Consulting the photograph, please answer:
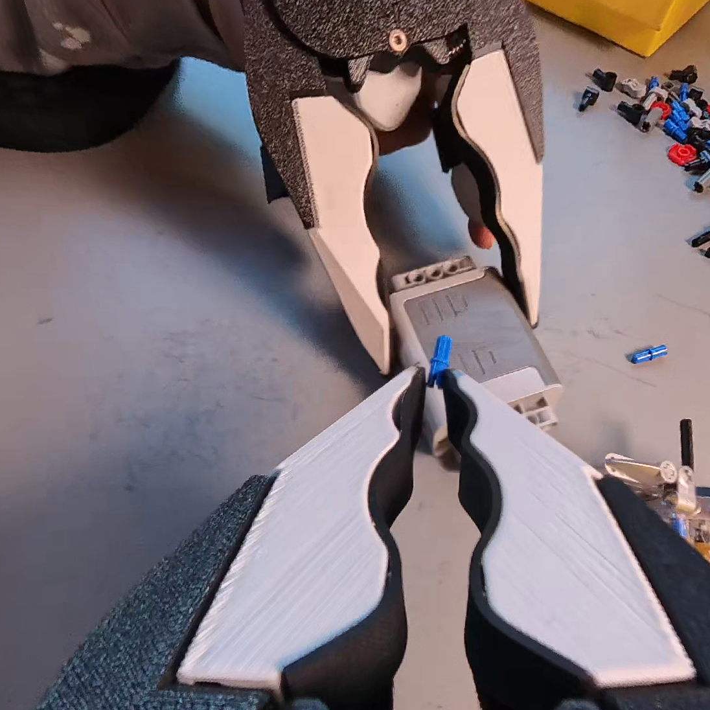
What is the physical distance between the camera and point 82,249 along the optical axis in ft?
0.982

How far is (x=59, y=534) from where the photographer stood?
218 mm

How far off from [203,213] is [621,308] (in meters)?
0.222

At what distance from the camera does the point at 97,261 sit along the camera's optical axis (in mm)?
294

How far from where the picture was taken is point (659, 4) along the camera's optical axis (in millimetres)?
308

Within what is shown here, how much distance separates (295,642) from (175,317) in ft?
0.735

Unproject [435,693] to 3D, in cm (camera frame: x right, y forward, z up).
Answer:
(2.9, 16.7, -12.0)

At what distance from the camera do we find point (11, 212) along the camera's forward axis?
318mm

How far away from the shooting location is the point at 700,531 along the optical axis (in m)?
0.155

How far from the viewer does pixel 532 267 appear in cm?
21.6

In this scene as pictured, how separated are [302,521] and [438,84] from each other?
0.200 m

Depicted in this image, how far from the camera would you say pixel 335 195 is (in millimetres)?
203

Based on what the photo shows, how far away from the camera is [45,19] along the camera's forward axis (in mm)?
292

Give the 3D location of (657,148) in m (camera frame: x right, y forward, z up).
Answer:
(0.182, 0.303, 0.121)

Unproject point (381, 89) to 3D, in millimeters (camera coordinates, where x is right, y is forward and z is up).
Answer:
(14, 217, 99)
